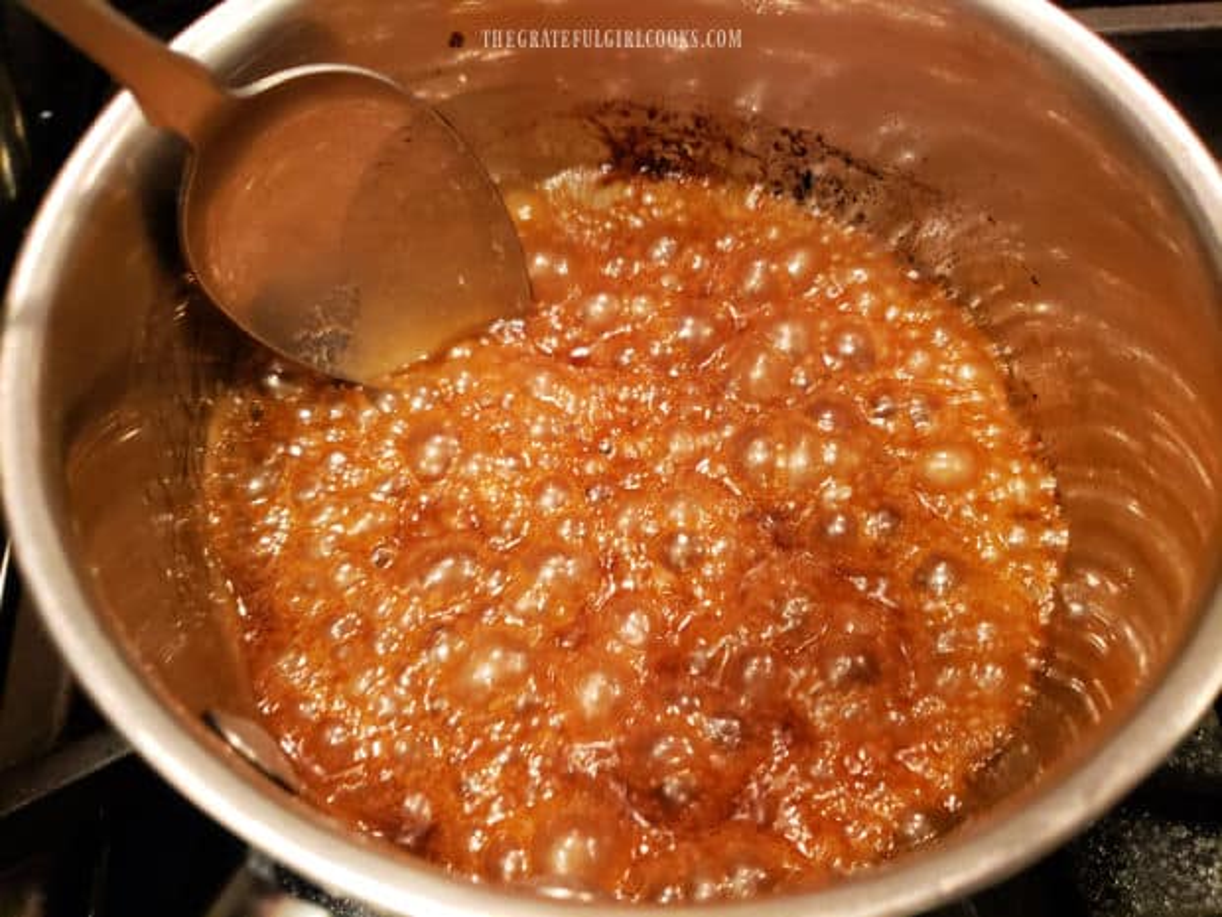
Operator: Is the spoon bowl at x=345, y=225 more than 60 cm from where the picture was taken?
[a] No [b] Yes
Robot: a
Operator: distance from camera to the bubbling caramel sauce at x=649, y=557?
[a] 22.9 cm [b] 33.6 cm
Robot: b
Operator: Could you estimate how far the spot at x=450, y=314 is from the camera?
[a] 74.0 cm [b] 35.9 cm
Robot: b
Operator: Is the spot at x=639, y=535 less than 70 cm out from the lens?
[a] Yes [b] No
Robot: a
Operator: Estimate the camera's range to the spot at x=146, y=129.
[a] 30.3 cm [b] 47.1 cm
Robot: a
